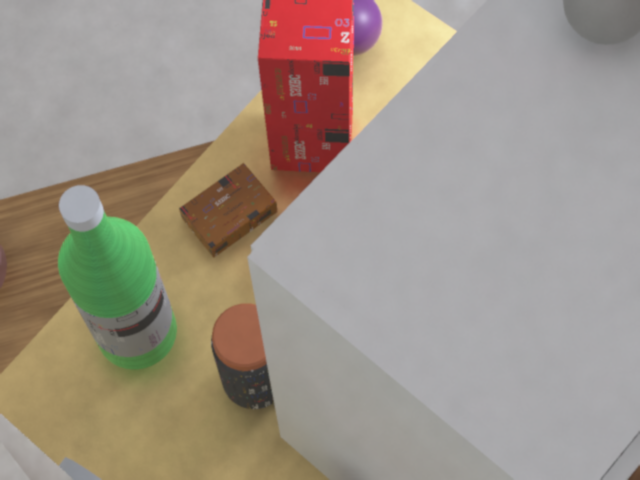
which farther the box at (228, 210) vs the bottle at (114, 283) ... box
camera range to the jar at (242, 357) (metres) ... 1.2
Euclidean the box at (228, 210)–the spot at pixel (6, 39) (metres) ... 1.2
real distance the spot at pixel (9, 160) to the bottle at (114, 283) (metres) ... 1.2
